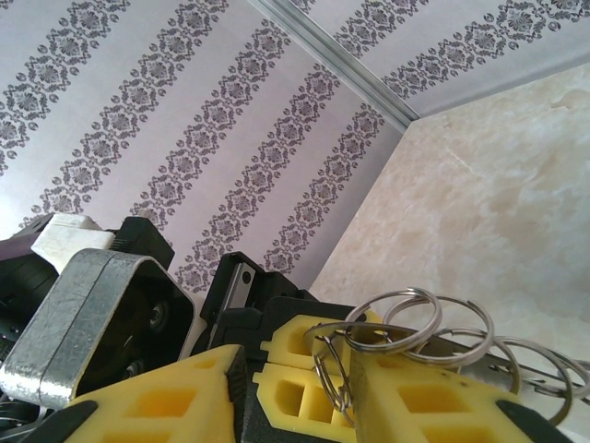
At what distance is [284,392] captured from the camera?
0.402 ft

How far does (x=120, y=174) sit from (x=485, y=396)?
71.6 cm

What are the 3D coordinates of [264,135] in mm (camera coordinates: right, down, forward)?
(-64, -185, 745)

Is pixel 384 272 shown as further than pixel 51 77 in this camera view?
No

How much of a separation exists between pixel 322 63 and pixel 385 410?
802mm

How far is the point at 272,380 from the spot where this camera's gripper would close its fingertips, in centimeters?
3.5

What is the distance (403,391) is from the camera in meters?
0.070

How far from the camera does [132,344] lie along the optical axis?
0.104 m

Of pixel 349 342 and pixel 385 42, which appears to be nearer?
pixel 349 342

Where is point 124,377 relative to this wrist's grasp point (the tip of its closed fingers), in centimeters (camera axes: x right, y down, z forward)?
(-4.9, 0.8, 0.9)

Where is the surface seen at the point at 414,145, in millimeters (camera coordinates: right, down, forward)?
(232, -156, 706)

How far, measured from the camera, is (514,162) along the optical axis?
44.4 cm

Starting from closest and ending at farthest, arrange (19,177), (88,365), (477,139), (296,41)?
(88,365), (477,139), (19,177), (296,41)

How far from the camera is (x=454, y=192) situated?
516 millimetres

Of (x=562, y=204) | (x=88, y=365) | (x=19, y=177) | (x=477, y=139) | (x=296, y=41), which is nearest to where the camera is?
(x=88, y=365)

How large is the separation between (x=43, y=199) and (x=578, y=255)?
2.520ft

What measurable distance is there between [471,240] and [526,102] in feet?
0.723

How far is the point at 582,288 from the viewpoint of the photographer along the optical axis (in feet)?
0.971

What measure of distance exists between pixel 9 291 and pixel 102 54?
64.1cm

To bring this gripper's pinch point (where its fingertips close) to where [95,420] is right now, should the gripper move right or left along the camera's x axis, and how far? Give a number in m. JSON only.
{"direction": "left", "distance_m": 0.034}

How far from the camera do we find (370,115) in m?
0.811

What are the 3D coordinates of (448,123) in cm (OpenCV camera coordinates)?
(27.3, -18.2, 64.2)

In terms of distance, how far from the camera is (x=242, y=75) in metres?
0.723

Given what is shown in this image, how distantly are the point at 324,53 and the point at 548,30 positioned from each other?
40.4cm

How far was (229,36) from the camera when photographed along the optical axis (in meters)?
0.709

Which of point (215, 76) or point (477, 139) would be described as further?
point (215, 76)

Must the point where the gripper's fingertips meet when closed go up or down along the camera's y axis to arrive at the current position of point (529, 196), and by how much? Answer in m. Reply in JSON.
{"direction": "up", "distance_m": 0.067}
